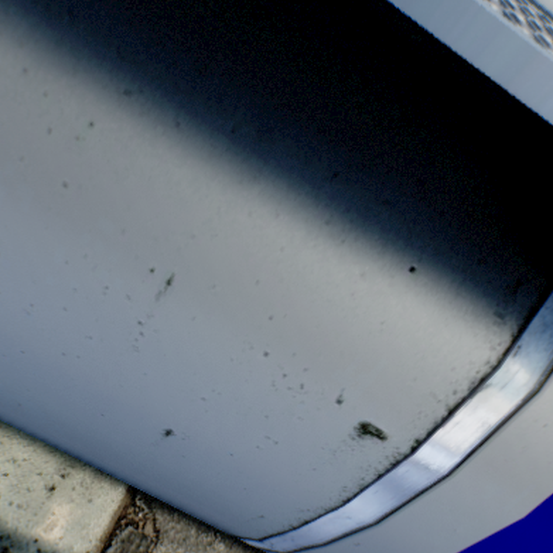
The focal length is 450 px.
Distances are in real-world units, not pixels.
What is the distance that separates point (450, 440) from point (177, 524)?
2.22m

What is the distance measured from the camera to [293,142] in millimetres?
993

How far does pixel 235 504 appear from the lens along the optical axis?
62.1 inches

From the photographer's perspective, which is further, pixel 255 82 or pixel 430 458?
pixel 430 458

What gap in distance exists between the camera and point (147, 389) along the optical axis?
1.27 m

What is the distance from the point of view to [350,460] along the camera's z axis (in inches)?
50.0

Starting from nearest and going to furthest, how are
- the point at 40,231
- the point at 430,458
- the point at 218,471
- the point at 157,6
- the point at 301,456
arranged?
the point at 157,6
the point at 40,231
the point at 430,458
the point at 301,456
the point at 218,471

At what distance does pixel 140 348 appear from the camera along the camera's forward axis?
3.90 ft

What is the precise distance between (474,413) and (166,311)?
826 millimetres

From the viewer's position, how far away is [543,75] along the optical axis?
24.4 inches

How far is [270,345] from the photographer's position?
1.13 m

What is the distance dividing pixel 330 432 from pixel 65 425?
36.4 inches

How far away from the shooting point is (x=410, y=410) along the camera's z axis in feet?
3.82

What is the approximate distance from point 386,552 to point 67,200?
1467mm

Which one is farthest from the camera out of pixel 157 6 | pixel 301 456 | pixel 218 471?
pixel 218 471

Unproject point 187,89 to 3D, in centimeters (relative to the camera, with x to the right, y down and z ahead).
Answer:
(-19, -39, 96)

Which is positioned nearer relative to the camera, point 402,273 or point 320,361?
point 402,273

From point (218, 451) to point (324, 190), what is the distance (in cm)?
86

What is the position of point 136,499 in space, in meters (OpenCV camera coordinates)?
(-0.86, 1.38, 2.77)

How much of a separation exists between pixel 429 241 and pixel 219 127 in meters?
0.53

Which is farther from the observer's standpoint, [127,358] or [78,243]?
[127,358]

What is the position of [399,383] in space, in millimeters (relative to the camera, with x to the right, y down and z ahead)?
(313, 274, 1137)

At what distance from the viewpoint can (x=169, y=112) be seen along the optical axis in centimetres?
97
